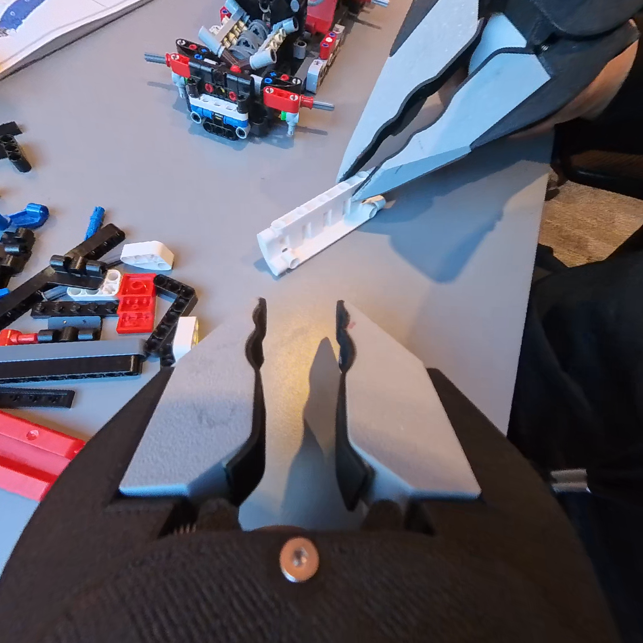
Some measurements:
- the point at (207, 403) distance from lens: 7.9 centimetres
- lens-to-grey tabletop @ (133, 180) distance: 19.6 centimetres
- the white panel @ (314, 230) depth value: 19.3 centimetres
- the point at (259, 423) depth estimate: 7.6 centimetres
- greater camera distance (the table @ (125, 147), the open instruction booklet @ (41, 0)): The open instruction booklet
